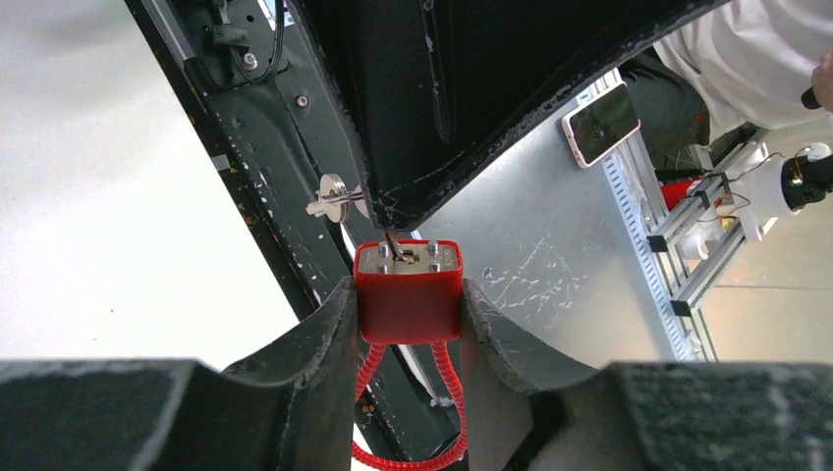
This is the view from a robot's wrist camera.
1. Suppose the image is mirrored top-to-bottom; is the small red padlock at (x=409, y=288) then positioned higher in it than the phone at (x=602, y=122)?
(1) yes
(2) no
1
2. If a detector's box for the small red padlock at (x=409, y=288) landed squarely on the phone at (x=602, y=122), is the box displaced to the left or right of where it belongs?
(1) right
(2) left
1
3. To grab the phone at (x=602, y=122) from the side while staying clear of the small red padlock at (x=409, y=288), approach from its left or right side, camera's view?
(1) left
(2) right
2
